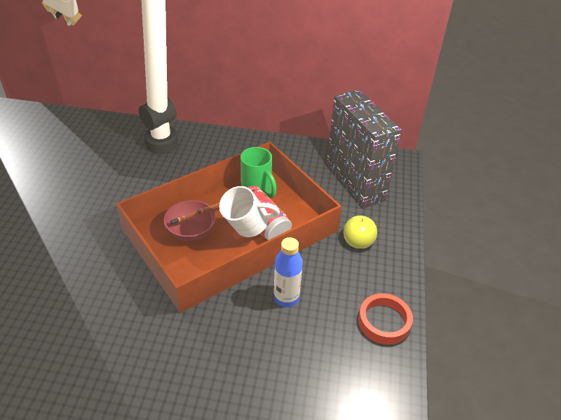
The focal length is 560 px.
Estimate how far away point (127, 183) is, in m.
1.29
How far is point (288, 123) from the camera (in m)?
1.65
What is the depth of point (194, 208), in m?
1.21
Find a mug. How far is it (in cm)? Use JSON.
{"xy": [258, 173], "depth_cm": 120.0}
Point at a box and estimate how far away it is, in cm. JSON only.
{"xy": [362, 148], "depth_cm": 117.7}
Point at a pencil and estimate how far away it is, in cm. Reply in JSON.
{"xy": [194, 213], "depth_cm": 116.4}
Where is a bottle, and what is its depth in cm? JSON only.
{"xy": [287, 274], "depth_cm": 99.1}
